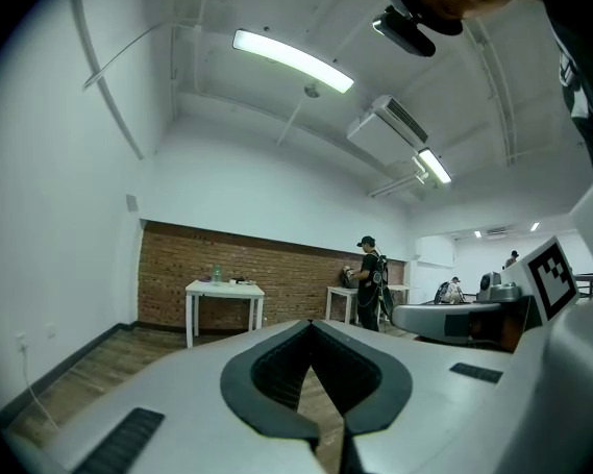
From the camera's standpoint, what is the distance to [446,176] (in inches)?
83.50

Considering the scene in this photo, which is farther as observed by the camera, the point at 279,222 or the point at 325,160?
the point at 325,160

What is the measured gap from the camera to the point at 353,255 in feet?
9.978

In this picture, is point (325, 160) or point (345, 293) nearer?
point (345, 293)

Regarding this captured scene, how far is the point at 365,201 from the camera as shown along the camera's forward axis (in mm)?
3224

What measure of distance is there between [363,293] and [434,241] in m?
4.092

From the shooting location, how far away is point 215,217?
1.969m

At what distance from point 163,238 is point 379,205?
13.655 ft

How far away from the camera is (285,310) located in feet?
7.572

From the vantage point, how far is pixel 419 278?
378.3 centimetres

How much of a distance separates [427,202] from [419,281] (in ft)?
7.581

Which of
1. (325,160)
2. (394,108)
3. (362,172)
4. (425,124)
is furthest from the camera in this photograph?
(362,172)

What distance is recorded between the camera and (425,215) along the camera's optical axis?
3.513 m

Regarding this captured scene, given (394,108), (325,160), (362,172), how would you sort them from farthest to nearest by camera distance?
(362,172), (325,160), (394,108)

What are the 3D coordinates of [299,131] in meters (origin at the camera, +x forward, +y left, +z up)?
(2.320, -0.030, 1.715)

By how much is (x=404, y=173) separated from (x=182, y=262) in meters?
4.437

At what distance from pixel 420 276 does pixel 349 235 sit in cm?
306.7

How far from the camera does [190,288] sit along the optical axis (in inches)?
54.70

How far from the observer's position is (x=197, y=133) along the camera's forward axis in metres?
1.952

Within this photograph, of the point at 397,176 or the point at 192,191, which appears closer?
the point at 192,191

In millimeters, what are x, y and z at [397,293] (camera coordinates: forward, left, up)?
(3423, -2568, -1430)

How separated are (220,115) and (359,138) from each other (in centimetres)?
207.6

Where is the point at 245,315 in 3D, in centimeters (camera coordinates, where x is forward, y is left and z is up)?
(205.4, 73.8, -110.1)
